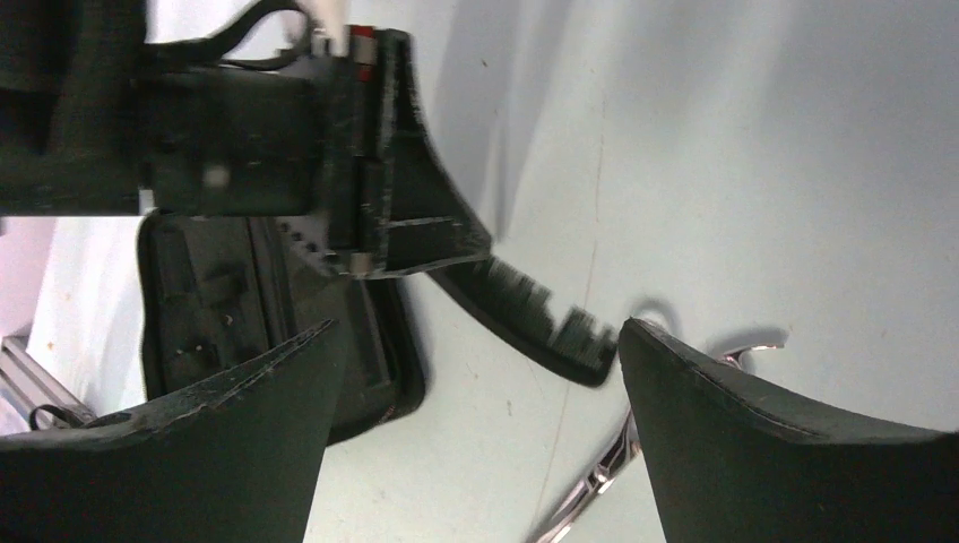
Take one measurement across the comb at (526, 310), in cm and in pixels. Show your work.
Real span ≈ 3.7 cm
Edge pixels: (507, 343), (542, 285)
Span in the image = √((542 - 507)² + (343 - 285)²) = 68 px
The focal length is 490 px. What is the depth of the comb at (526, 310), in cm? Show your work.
Distance = focal length · real span / span in the image = 490 · 3.7 / 68 = 26.7 cm
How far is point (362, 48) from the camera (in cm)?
17.9
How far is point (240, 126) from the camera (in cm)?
17.0
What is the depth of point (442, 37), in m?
0.313
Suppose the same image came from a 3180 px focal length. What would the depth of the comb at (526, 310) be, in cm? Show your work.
Distance = focal length · real span / span in the image = 3180 · 3.7 / 68 = 173.0 cm
